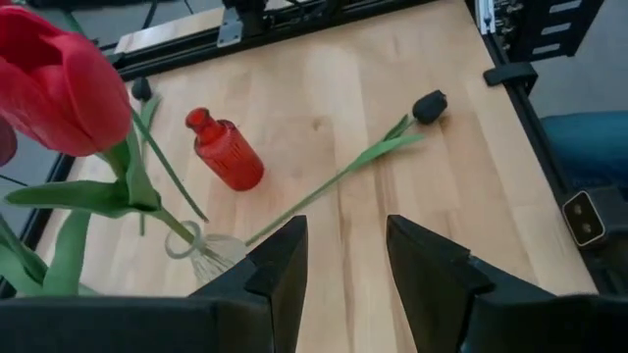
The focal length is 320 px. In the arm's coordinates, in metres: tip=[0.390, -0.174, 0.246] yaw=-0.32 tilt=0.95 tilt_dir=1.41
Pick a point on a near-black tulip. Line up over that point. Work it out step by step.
Near-black tulip: pixel (430, 106)
Where the gripper would land: (382, 334)
Error right in the image ≈ 0.090 m
Error up in the image ≈ 0.250 m
Image right, in the arm's axes = (cos(yaw), sin(yaw)) = (cos(-0.32), sin(-0.32)) = (0.949, -0.315)
Image up, in the arm's axes = (-sin(yaw), cos(yaw)) = (0.315, 0.949)
Move = error right · image right + error up · image up = 0.090 · (0.949, -0.315) + 0.250 · (0.315, 0.949) = (0.164, 0.209) m
New position = tip + move = (0.390, -0.174) + (0.164, 0.209) = (0.554, 0.035) m
Length of the move = √(0.164² + 0.209²) = 0.266 m
Already lined up (within 0.02 m)? 0.266 ≥ 0.02, so no
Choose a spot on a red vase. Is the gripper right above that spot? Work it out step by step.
Red vase: pixel (225, 150)
Where the gripper would land: (382, 334)
Error right in the image ≈ -0.159 m
Error up in the image ≈ 0.194 m
Image right, in the arm's axes = (cos(yaw), sin(yaw)) = (cos(-0.32), sin(-0.32)) = (0.949, -0.315)
Image up, in the arm's axes = (-sin(yaw), cos(yaw)) = (0.315, 0.949)
Move = error right · image right + error up · image up = -0.159 · (0.949, -0.315) + 0.194 · (0.315, 0.949) = (-0.090, 0.234) m
New position = tip + move = (0.390, -0.174) + (-0.090, 0.234) = (0.300, 0.060) m
Length of the move = √((-0.090)² + 0.234²) = 0.251 m
Lined up (within 0.02 m)? 0.251 ≥ 0.02, so no
